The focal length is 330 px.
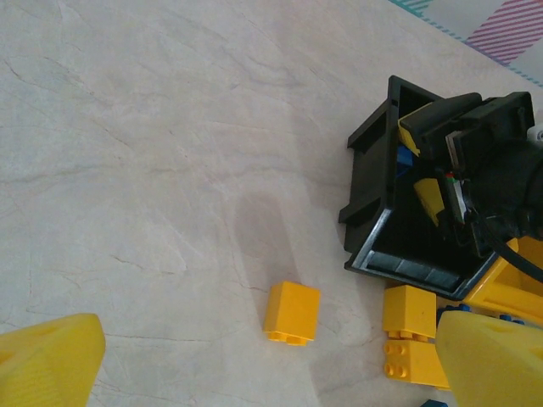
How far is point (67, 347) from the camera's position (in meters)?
0.08

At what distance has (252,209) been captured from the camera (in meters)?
0.30

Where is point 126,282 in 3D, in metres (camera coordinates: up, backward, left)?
(-0.059, -0.251, 0.106)

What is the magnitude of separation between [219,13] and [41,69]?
0.647ft

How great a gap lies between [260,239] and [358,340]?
12.3 centimetres

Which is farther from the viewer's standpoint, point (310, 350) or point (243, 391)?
point (310, 350)

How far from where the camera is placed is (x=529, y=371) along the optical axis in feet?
0.20

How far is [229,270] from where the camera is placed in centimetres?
27.8

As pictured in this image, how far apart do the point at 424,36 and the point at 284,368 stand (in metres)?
0.50

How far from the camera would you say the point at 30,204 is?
250 mm

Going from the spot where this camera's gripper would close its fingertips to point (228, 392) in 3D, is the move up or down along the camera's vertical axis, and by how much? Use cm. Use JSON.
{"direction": "down", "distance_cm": 10.4}

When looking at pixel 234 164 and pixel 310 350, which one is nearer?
pixel 310 350

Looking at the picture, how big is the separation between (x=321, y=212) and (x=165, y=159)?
154mm

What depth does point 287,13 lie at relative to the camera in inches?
16.37

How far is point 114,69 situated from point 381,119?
0.25m

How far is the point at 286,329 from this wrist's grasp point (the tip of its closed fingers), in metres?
0.16

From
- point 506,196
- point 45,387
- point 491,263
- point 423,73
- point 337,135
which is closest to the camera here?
point 45,387

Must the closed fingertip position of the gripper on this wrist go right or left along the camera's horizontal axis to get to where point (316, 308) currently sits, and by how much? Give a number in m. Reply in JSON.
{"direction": "right", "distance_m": 0.038}

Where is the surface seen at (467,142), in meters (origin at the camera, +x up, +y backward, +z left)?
(0.040, -0.213, -0.130)

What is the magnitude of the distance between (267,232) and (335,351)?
0.382 feet

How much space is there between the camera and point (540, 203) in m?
0.18

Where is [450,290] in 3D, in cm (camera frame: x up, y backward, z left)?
(-7.6, -29.3, -16.3)

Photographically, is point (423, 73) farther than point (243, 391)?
Yes

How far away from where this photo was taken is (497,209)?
0.20 metres

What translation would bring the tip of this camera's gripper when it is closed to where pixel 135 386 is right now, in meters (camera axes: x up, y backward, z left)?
(-0.091, -0.136, 0.092)

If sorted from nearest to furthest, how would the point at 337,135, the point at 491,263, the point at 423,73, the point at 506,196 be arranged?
the point at 506,196 → the point at 491,263 → the point at 337,135 → the point at 423,73

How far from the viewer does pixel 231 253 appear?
284 mm
